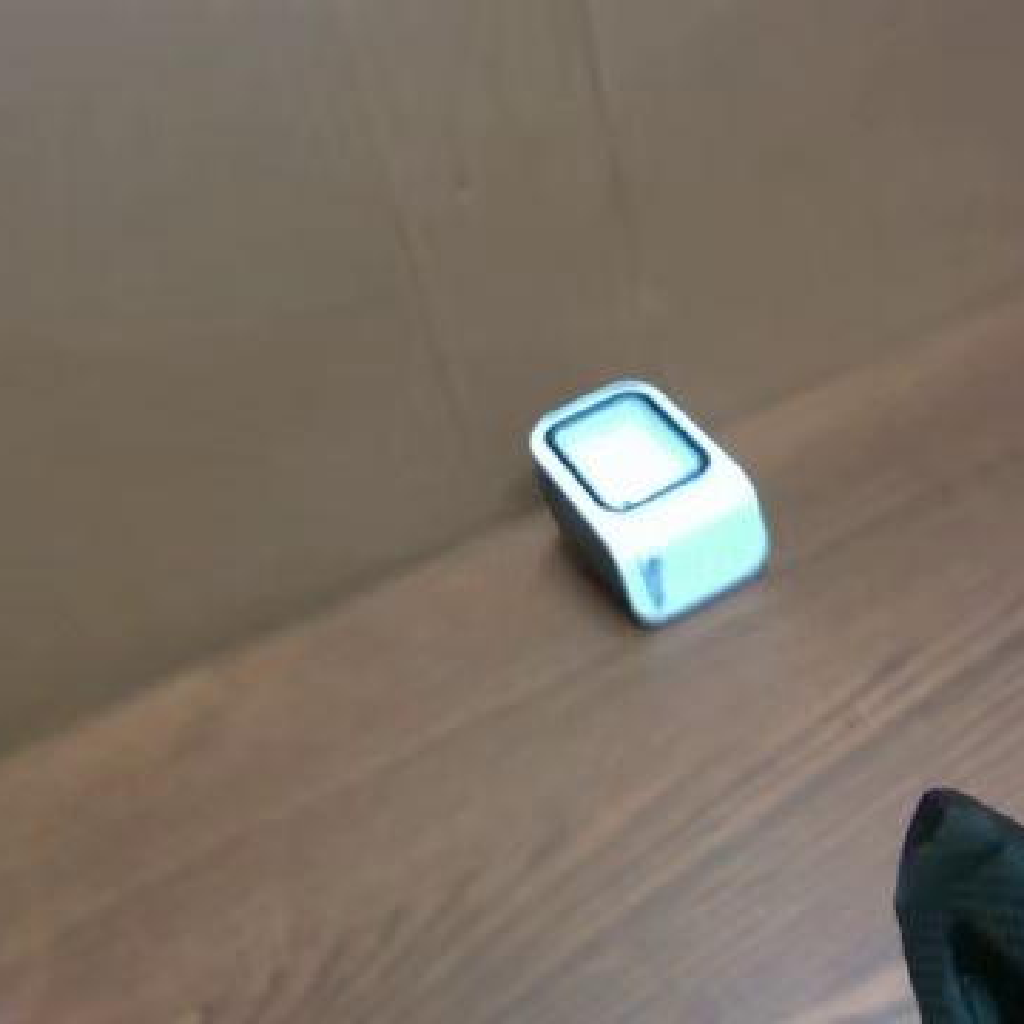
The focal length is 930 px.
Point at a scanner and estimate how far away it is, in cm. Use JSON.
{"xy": [649, 504], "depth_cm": 50.9}
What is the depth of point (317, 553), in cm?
64.9
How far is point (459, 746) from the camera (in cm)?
49.6
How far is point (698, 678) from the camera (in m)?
0.481
